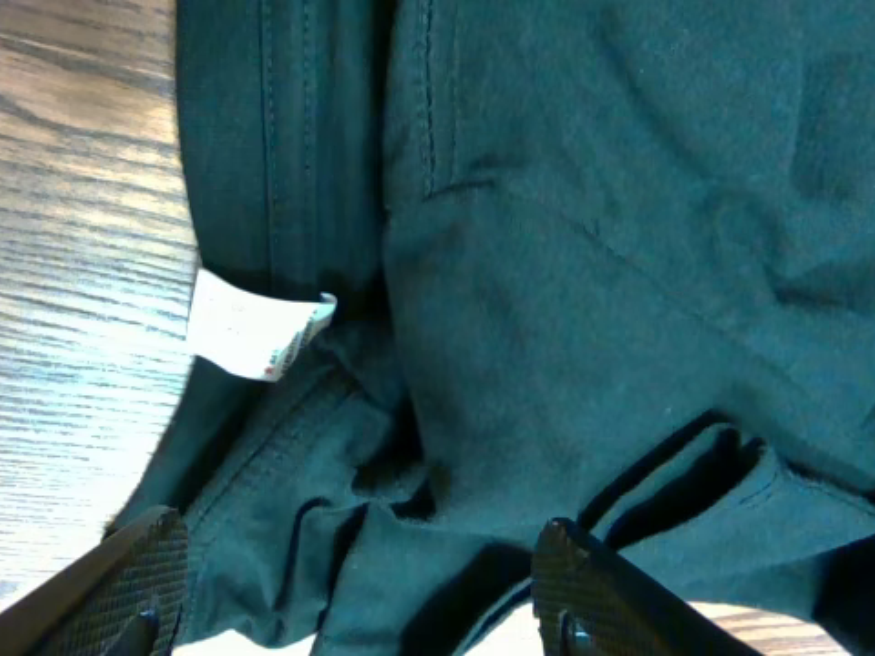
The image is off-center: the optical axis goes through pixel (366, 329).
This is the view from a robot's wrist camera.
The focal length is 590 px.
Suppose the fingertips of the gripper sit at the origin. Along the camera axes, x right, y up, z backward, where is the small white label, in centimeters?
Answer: [-2.7, 3.3, -5.2]
